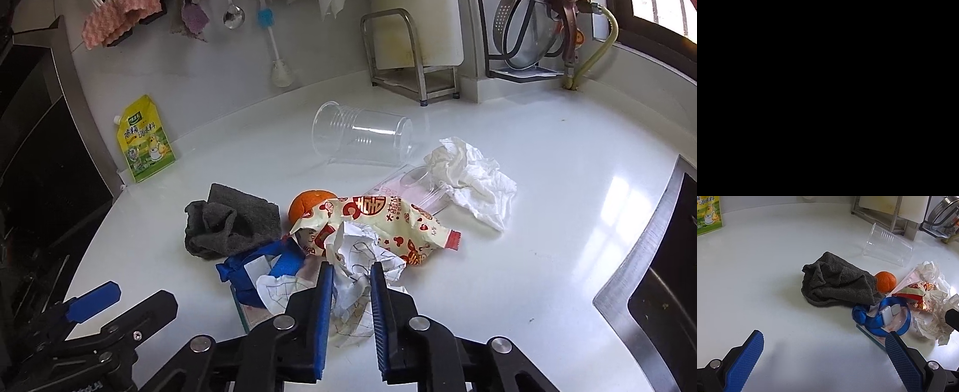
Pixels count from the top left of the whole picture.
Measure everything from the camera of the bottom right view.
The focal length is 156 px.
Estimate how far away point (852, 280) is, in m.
0.182
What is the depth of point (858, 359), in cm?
14.8
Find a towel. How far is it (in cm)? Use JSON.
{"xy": [837, 284], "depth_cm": 18.1}
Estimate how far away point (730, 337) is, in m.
0.145
